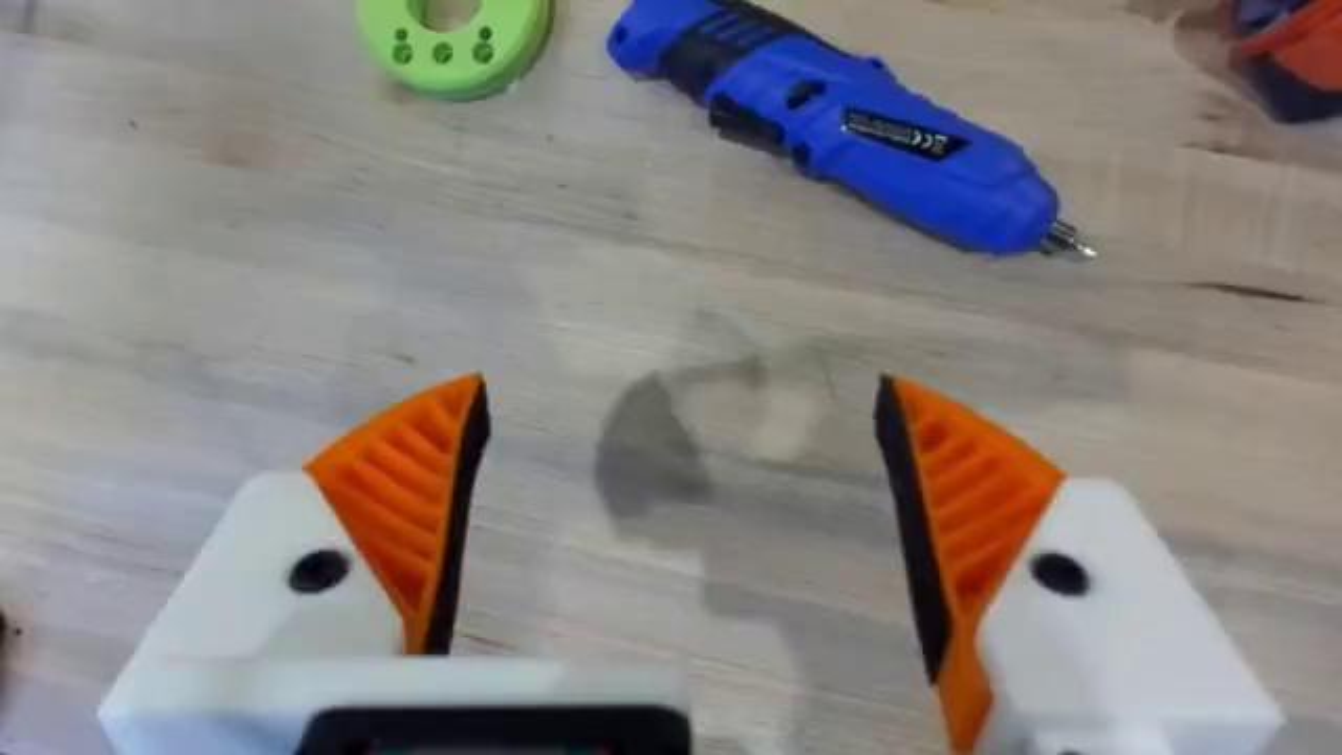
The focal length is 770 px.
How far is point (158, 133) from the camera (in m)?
0.384
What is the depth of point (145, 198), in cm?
38.5
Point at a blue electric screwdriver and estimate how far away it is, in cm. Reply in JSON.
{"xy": [808, 101], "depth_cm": 31.8}
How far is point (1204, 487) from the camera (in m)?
0.342
